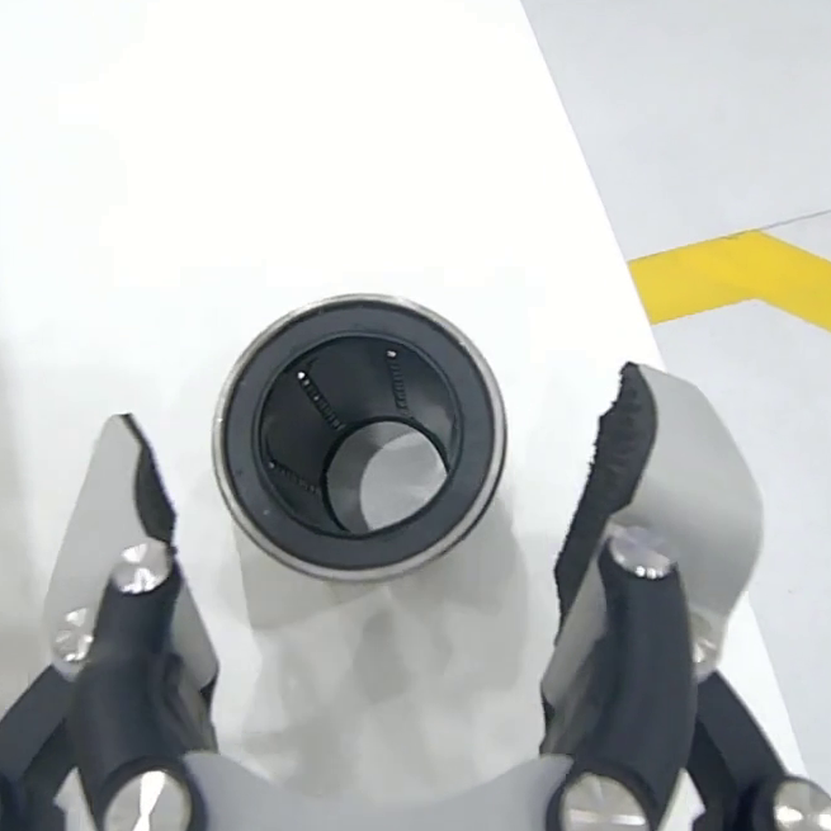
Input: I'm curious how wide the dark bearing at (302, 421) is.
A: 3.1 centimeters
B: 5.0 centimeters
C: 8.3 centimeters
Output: B
